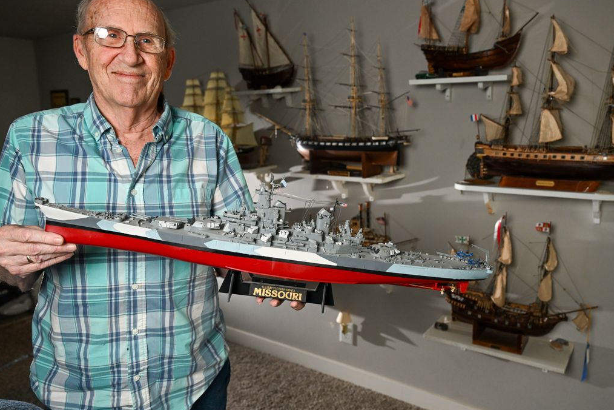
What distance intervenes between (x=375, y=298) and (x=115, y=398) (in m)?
2.52

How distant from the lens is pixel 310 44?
3.67 meters

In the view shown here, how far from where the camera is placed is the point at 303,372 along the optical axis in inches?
167

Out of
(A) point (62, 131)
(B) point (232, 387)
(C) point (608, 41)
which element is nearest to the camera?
(A) point (62, 131)

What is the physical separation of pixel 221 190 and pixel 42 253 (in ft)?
2.37

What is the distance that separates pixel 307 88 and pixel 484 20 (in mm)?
1418

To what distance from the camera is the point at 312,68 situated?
3706 mm

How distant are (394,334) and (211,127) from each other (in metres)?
2.56

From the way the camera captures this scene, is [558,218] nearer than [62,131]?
No

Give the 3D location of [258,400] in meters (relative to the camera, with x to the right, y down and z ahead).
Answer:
(-0.40, 1.62, 3.84)

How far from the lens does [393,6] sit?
10.5 feet

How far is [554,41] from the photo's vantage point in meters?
2.60

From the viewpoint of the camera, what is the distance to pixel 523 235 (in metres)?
2.98

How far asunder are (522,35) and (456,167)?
92cm

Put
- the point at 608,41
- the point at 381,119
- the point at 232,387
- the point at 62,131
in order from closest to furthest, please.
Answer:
the point at 62,131, the point at 608,41, the point at 381,119, the point at 232,387

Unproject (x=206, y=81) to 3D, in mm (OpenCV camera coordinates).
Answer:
(-947, -1168, 4359)

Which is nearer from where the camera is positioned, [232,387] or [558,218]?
[558,218]

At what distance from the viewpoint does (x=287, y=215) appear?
226 centimetres

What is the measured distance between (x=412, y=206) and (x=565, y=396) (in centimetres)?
165

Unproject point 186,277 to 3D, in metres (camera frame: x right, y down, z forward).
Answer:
(-0.47, 0.28, 1.79)

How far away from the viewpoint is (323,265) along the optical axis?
6.05ft

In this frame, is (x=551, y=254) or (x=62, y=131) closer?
(x=62, y=131)

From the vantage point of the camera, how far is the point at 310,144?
352 cm
